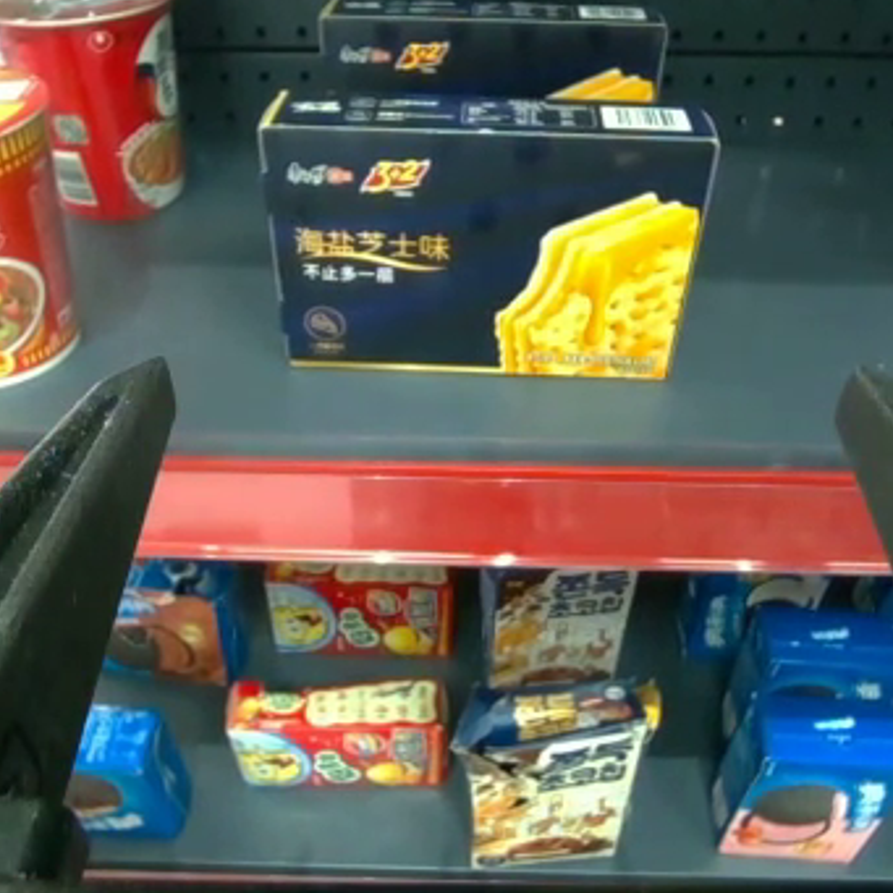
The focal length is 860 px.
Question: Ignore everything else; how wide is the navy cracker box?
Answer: Best guess: 10.1 cm.

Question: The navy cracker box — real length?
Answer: About 15.2 cm, I think.

